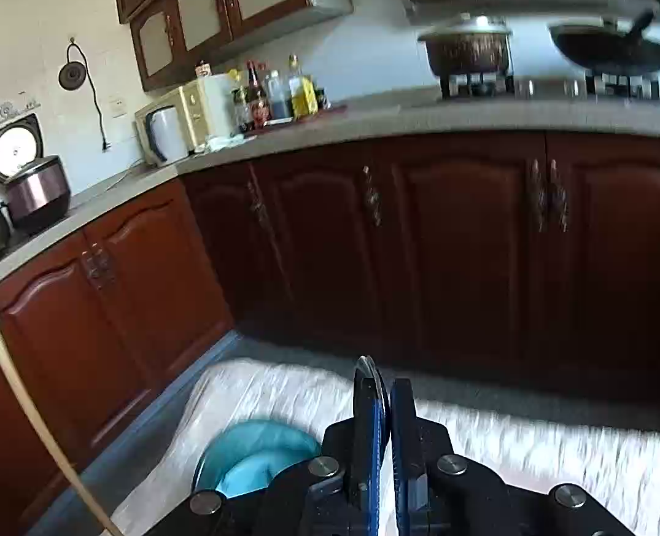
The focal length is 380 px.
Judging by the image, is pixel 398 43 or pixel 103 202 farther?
pixel 398 43

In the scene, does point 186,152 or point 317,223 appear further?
point 186,152

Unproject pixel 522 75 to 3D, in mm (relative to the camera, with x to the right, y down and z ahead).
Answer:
(610, -655, 1016)

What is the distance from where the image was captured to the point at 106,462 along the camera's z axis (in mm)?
1055

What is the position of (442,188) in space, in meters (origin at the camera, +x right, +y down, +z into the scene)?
(0.249, -0.183, 0.815)

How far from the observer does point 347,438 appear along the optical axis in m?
0.088

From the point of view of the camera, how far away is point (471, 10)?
98.3 cm

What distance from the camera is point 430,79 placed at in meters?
1.205

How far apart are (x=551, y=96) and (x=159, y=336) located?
4.611ft

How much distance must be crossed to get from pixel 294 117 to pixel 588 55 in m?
0.986

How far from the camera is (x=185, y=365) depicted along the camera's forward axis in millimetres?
1385

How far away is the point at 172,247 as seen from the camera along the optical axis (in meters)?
1.304

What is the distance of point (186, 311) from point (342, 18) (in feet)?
4.185

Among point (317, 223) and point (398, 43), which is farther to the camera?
point (398, 43)

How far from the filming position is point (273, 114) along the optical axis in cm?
132.7

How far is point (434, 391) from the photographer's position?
1.078 meters

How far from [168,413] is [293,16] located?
151.1 cm

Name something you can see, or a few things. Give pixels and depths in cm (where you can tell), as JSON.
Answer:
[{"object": "blue-rimmed cup", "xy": [256, 458], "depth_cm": 27.7}, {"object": "wok", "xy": [612, 43], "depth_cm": 54.4}, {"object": "metal spoon", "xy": [372, 372]}]
